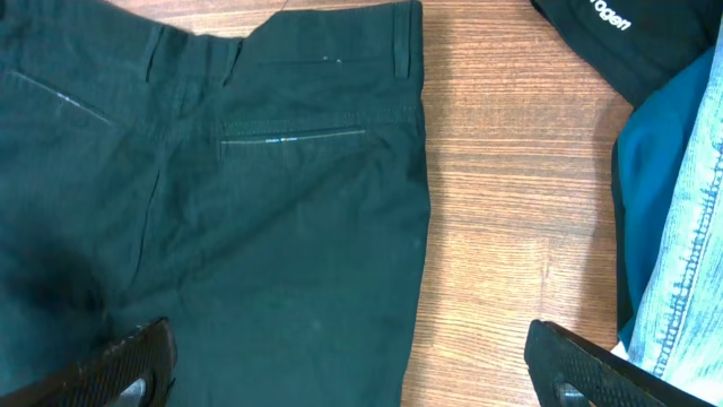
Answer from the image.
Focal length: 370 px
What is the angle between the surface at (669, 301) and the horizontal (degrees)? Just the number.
10
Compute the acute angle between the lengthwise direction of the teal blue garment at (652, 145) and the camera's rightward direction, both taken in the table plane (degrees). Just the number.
77
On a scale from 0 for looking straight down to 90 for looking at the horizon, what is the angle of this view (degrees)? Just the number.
12
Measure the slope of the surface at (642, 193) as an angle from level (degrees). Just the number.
34
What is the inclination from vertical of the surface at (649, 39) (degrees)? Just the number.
85
